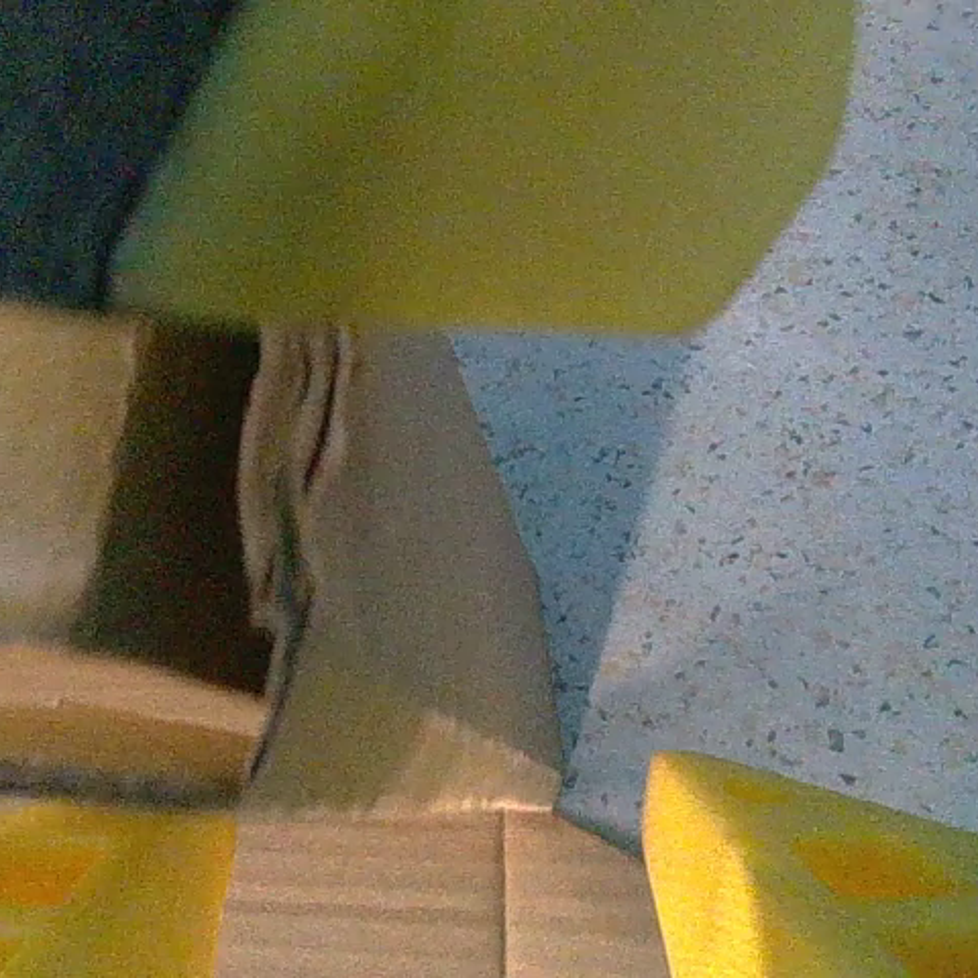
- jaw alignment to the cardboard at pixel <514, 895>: right 2 centimetres, down 8 centimetres
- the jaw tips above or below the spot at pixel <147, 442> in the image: below
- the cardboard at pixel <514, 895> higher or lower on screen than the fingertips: lower
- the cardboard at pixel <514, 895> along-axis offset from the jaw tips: 5 centimetres
